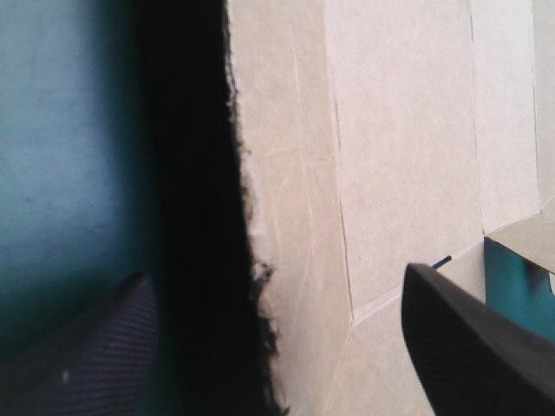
Tell me if the surface at <492, 150> is nearer to the camera than 500 mm.
Yes
Tell me if the surface at <381, 18> is nearer to the camera than 500 mm.
Yes
Tell me if the surface at <436, 306> is nearer to the camera than 70 mm.
No
Tell me if the surface at <460, 341> is nearer to the camera than 39 mm.
No
